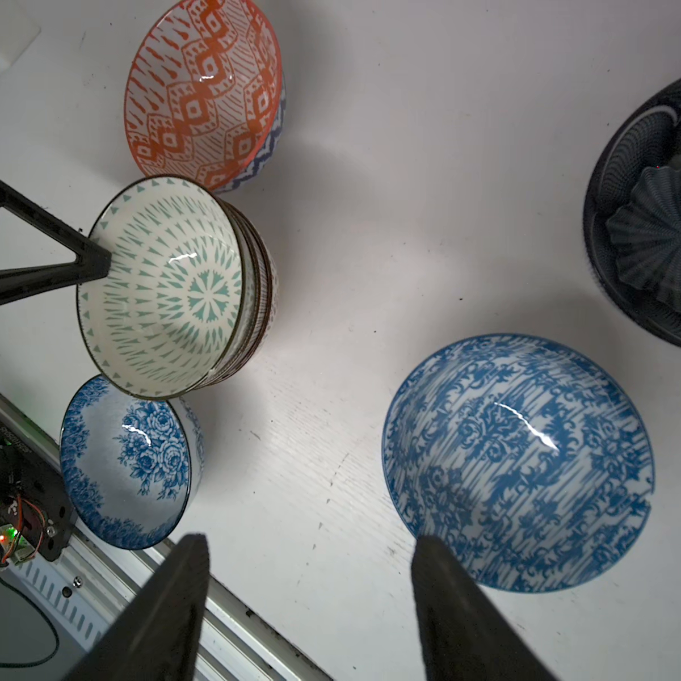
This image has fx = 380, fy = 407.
How much should the hand move up or down, in its own frame, to line up with the orange geometric bowl located at (206, 76), in cm?
up 12.3 centimetres
Quick check: fingertips to the blue patterned bowl located at (520, 462), along the approach axis, how far, in cm?
approximately 10.7 centimetres
Left or right of the claw is the orange geometric bowl located at (206, 76)?
left
Is the blue patterned bowl located at (520, 462) right of the gripper or left of it?
right
